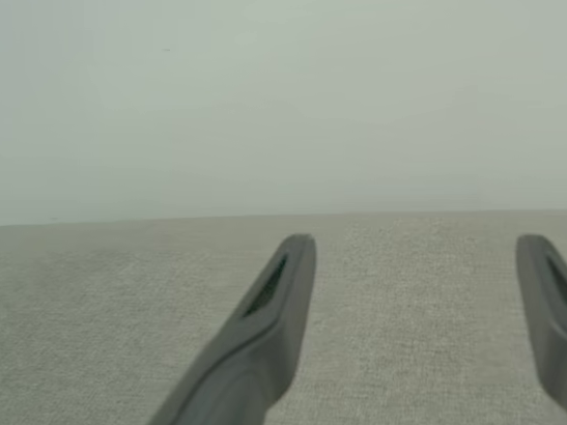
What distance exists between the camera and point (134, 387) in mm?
325

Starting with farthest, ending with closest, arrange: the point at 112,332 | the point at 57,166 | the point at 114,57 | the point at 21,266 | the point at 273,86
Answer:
1. the point at 57,166
2. the point at 114,57
3. the point at 273,86
4. the point at 21,266
5. the point at 112,332

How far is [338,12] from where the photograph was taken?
58.9cm

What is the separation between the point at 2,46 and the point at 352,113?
0.48 meters

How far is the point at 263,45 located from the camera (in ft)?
2.09

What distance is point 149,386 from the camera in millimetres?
321

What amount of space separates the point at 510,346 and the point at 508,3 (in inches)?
16.10

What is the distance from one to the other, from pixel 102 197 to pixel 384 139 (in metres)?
0.44

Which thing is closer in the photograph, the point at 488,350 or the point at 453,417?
the point at 453,417

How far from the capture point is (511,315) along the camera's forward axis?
11.78 inches

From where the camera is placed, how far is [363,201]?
2.211 ft

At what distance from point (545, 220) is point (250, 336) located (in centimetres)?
40.2

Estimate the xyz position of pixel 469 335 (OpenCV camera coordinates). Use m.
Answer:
(0.112, 0.076, 0.293)

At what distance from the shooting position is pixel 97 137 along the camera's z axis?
30.80 inches

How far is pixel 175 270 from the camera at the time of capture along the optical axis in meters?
0.45

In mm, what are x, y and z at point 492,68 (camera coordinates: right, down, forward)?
(238, -167, 549)

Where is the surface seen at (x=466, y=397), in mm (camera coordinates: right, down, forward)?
(95, 98, 252)

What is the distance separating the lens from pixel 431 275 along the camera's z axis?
361 mm

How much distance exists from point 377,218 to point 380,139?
18.3 cm

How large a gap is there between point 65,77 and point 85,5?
10.4 centimetres

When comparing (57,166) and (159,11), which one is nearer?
(159,11)

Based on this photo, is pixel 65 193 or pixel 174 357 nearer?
pixel 174 357

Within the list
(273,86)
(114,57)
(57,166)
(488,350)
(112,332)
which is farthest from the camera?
(57,166)
